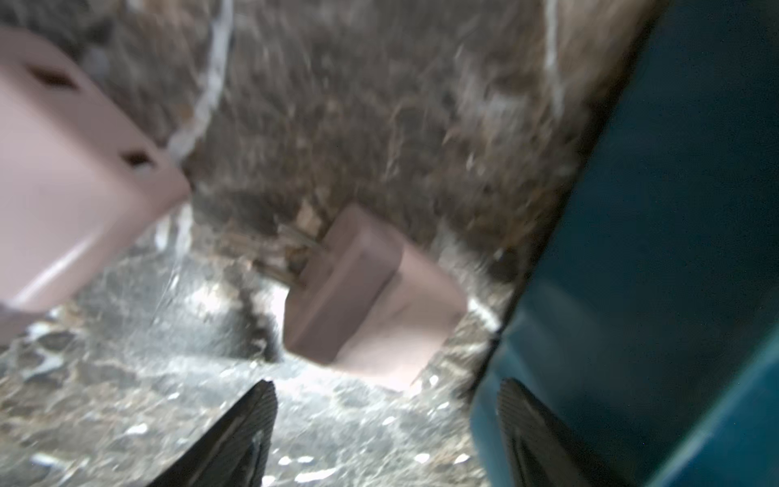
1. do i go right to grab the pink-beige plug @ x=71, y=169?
Nope
